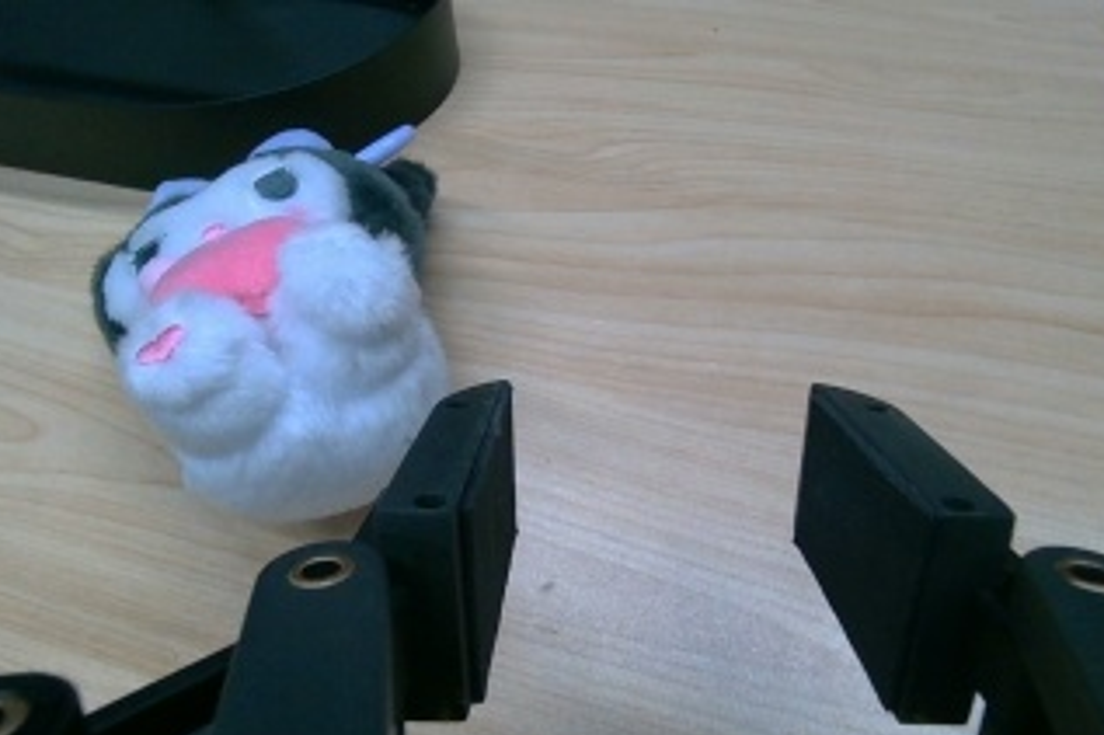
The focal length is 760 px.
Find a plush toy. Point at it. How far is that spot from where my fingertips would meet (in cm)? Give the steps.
Where the fingertips would meet: pixel (657, 475), depth ≈ 11.2 cm
Plush toy: pixel (269, 339), depth ≈ 12.3 cm
Ahead = object depth − fingertip depth = 12.3 − 11.2 = 1.1 cm
Right of the fingertips ≈ -6.2 cm
Down from the fingertips ≈ -2.1 cm
Distance = √(ahead² + right² + down²) = √(1.1² + (-6.2)² + (-2.1)²) = 6.6 cm
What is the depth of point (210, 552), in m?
0.16
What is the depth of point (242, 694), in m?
0.06
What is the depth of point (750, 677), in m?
0.14
